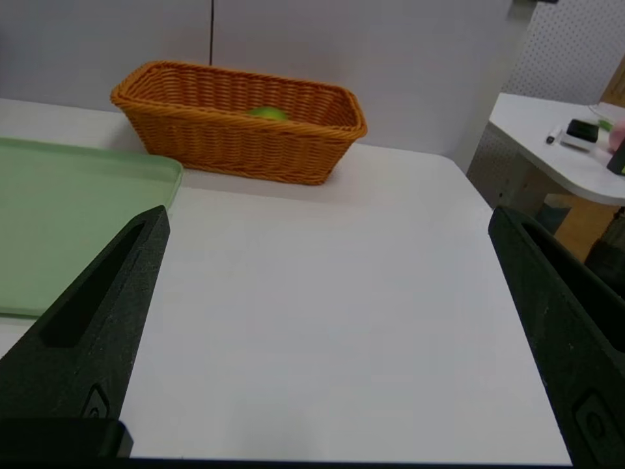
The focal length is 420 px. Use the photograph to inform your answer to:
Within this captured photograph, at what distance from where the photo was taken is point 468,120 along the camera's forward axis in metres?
0.681

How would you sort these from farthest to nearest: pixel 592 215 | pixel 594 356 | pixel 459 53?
pixel 592 215 > pixel 459 53 > pixel 594 356

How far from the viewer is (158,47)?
22.99 inches

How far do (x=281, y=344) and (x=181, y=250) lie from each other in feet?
0.450

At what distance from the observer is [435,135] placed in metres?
0.690

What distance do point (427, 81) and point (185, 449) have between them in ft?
1.928

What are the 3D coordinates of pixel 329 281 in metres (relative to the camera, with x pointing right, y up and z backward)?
(0.015, -0.042, -0.384)

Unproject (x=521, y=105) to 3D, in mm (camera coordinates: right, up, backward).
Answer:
(529, 328, -1095)

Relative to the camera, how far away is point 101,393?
0.244ft

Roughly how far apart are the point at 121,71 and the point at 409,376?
565 mm

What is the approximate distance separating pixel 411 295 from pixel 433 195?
225 millimetres

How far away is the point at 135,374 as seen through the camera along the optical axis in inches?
10.54

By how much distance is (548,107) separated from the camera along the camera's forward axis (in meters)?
1.138

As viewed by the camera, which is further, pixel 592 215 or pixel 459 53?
pixel 592 215

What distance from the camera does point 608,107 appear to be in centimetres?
114.6

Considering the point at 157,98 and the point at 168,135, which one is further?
the point at 157,98

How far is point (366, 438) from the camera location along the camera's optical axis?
0.862 ft

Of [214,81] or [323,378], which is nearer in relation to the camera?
[323,378]

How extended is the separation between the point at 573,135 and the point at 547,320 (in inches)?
37.55

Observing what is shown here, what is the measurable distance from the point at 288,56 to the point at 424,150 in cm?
26.7

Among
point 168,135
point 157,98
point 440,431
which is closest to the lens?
point 440,431

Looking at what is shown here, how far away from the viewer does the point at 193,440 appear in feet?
0.790

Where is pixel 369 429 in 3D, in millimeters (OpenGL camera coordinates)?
(36, -124, -268)
